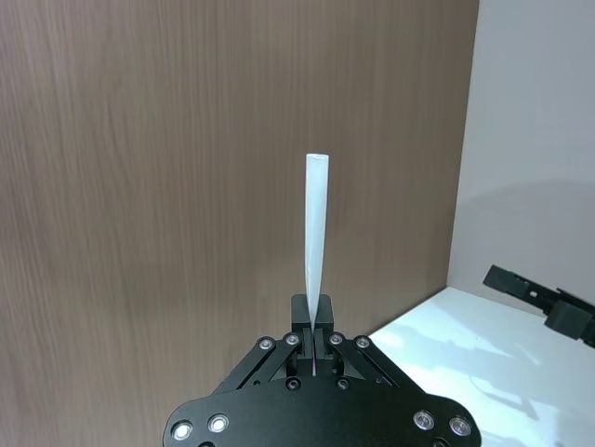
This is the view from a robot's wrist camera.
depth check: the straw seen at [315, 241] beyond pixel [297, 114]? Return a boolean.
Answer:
False
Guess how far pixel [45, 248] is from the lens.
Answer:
Approximately 280mm.
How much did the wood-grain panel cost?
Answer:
Can't tell from the photo.
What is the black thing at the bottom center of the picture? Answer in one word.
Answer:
Gripper
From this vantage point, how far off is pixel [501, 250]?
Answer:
Approximately 731mm.
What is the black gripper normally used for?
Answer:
It is used for grasping and holding objects.
